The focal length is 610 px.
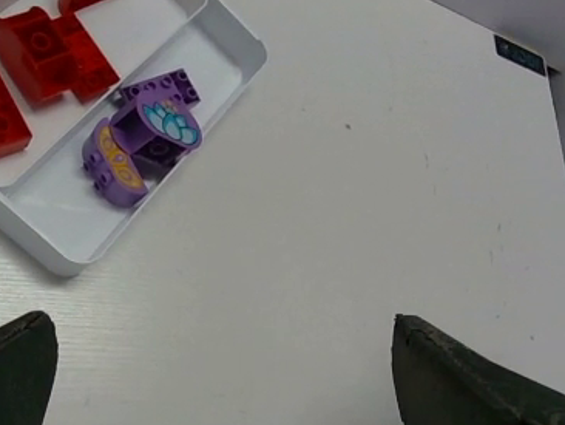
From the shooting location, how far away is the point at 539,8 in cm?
82.3

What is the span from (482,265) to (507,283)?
0.043 metres

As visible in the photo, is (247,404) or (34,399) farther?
(247,404)

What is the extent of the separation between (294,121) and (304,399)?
261mm

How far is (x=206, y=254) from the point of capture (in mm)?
492

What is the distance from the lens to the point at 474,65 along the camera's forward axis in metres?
0.803

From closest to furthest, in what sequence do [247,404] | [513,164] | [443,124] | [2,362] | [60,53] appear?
[2,362] → [60,53] → [247,404] → [443,124] → [513,164]

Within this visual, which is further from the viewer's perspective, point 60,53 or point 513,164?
point 513,164

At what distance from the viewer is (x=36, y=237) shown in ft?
1.254

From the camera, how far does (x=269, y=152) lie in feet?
1.853

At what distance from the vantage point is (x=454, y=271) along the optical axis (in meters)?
0.660

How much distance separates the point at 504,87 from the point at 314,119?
0.346 meters

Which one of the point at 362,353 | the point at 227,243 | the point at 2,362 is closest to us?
the point at 2,362

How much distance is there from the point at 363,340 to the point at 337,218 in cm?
11.8

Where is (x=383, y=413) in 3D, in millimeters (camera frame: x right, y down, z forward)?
(92, 183, 545)

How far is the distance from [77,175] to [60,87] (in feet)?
0.210

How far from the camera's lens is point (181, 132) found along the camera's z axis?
17.78 inches

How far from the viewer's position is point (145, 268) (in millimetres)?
458

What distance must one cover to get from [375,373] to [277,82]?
29.0 centimetres

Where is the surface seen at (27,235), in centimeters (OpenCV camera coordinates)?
(-16.9, 1.5, 38.9)

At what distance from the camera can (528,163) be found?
807 millimetres

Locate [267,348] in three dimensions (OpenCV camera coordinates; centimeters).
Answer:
(-1.2, 11.3, 49.8)

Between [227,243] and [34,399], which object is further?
[227,243]
